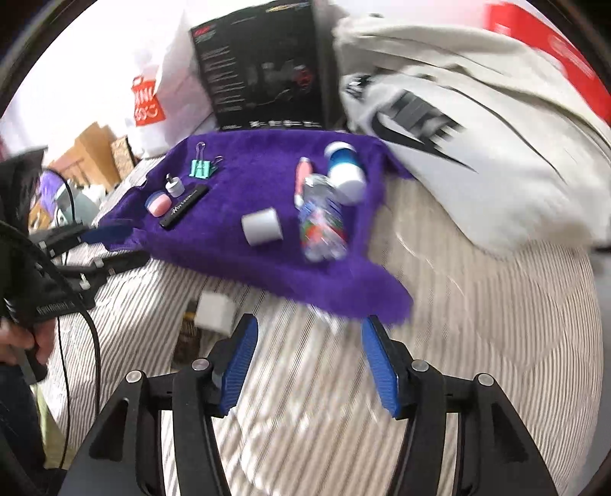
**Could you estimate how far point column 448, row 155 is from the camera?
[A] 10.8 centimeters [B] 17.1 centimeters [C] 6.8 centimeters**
[B]

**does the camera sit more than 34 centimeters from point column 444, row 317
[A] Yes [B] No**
[B]

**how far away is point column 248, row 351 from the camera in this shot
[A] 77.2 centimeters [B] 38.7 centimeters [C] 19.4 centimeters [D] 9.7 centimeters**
[D]

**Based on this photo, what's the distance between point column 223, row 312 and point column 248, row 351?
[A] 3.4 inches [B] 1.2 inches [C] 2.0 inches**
[A]

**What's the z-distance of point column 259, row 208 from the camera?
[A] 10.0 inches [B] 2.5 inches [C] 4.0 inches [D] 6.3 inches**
[A]

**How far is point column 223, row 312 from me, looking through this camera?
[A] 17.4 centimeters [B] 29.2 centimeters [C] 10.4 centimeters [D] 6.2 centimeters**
[A]

